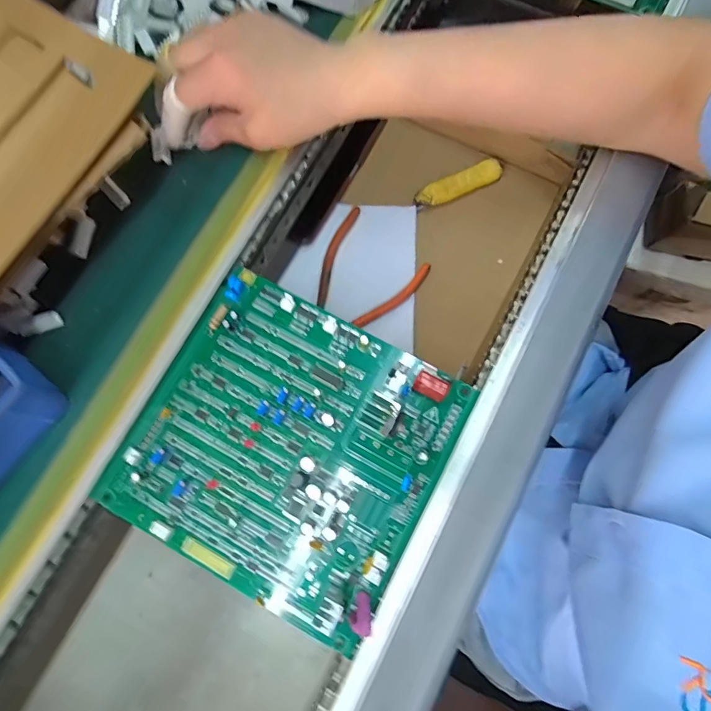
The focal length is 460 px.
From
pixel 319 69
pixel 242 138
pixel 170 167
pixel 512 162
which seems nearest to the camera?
pixel 319 69

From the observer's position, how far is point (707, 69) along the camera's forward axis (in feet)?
0.85

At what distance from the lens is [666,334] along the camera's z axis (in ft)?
1.57

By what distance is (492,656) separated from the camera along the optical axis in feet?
1.30

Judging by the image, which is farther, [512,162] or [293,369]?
[512,162]

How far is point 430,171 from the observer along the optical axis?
49.2 centimetres

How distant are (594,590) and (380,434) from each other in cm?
14.6

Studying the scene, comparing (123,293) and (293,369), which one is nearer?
(293,369)

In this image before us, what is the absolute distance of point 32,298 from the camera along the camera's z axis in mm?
314

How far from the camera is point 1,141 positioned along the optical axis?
0.29m

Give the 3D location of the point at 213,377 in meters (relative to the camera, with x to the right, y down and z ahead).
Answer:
(-0.095, 0.015, 0.305)

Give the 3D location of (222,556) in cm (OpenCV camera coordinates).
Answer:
(-8.2, 12.3, 28.1)

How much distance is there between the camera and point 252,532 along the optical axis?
28.3 centimetres

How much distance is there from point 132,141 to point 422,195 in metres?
0.26

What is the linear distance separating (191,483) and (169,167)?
0.23 m

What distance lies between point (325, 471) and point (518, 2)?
0.49 metres

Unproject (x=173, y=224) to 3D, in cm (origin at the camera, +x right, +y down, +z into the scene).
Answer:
(-14.1, -10.1, 35.3)

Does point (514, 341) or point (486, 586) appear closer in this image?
point (514, 341)

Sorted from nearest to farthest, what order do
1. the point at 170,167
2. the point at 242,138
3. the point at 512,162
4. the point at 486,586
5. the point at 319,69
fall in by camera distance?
1. the point at 319,69
2. the point at 242,138
3. the point at 170,167
4. the point at 486,586
5. the point at 512,162

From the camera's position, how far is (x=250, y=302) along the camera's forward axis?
316 millimetres

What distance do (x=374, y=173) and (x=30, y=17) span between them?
31.4 cm

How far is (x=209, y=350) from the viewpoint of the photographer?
309 mm
